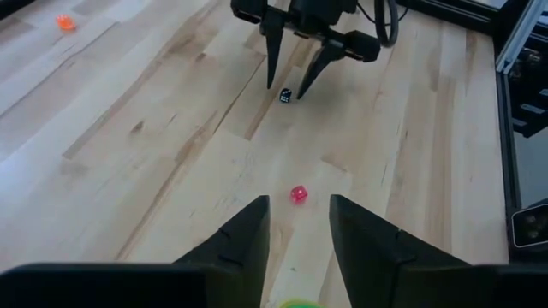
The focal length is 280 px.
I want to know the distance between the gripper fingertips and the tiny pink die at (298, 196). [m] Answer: About 0.189 m from the tiny pink die at (298, 196).
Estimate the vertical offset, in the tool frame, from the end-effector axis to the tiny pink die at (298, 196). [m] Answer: The up/down offset of the tiny pink die at (298, 196) from the tool axis, in the end effector's frame, is 0.086 m down.
